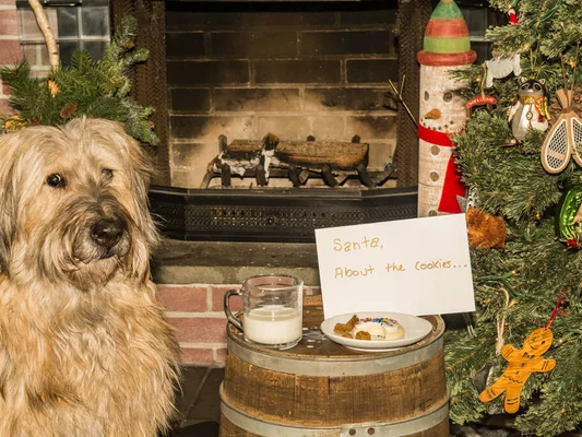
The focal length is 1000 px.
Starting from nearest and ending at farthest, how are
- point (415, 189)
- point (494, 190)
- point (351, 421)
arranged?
point (351, 421), point (494, 190), point (415, 189)

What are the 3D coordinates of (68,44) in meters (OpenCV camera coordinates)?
(-0.85, -0.67, 3.83)

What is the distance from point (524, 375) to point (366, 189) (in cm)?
136

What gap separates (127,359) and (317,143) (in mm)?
1779

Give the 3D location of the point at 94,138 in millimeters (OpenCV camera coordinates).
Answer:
(-536, -219, 2723)

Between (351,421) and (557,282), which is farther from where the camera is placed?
(557,282)

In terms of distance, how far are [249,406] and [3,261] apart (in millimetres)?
750

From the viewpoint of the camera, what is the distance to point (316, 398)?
233 centimetres

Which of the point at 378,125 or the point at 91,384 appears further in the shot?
the point at 378,125

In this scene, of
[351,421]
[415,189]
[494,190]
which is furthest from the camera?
[415,189]

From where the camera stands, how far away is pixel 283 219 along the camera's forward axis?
13.3 feet

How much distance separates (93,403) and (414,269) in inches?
36.1

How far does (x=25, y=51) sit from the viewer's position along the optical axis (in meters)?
3.85

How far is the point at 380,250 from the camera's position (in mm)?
2568

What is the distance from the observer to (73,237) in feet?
8.21

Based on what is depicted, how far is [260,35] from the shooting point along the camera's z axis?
4.21m

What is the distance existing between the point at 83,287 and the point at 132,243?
18 cm

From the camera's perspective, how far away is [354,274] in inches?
101

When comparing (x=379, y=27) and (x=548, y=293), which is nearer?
(x=548, y=293)

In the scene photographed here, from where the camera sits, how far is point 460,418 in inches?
117

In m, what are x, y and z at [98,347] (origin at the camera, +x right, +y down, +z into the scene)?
(-0.51, 0.35, 2.66)

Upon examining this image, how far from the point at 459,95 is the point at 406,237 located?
3.25ft

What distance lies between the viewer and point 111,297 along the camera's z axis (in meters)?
2.71
